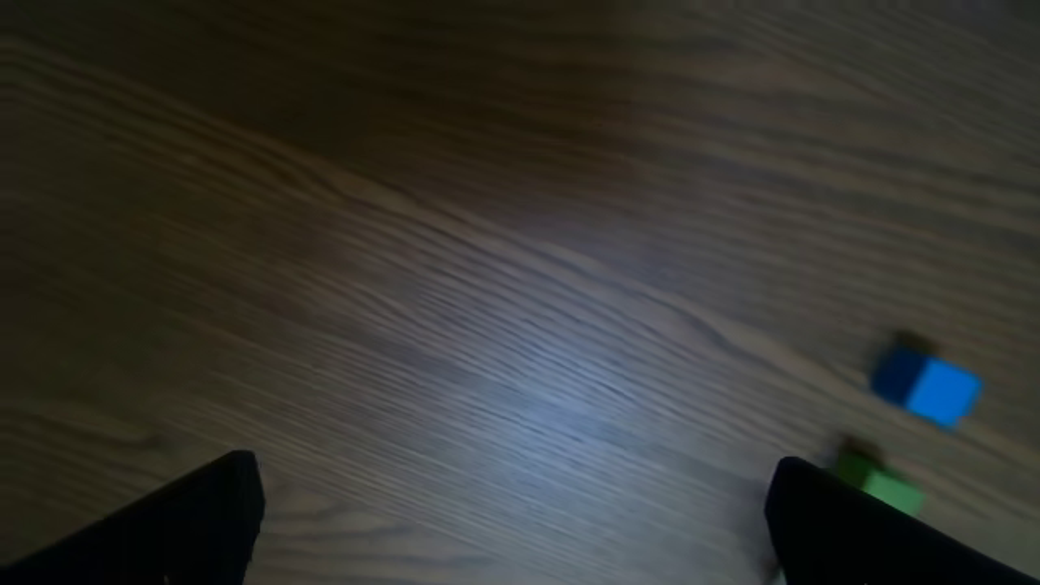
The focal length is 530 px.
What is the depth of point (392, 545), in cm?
27.4
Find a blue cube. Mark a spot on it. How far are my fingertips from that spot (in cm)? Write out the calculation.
Where the fingertips would meet: pixel (509, 488), depth ≈ 9.6 cm
Blue cube: pixel (922, 382), depth ≈ 24.0 cm
Forward = object depth − fingertip depth = 24.0 − 9.6 = 14.4 cm
Right of the fingertips ≈ 19.0 cm
Down from the fingertips ≈ 0.5 cm
Straight-line distance = √(forward² + right² + down²) = √(14.4² + 19.0² + 0.5²) = 23.8 cm
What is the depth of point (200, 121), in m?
0.249
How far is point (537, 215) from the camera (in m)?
0.256
